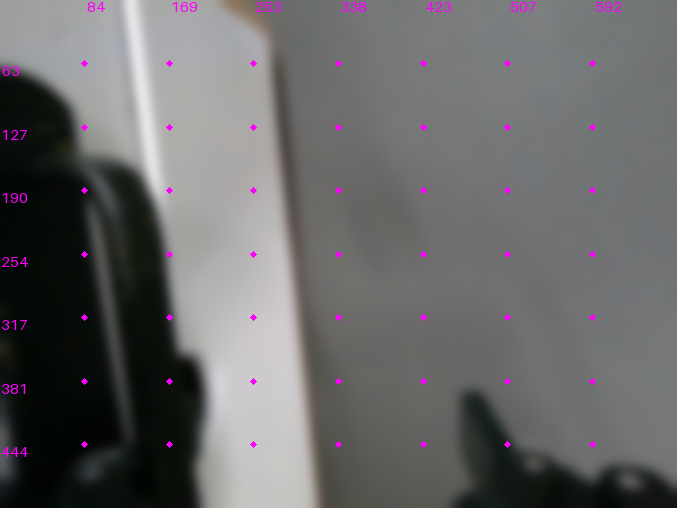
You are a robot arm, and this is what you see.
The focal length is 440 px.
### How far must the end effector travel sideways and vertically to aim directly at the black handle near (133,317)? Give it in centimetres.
Left 4.3cm, then up 5.3cm.

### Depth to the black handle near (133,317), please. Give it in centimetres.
About 10.4cm.

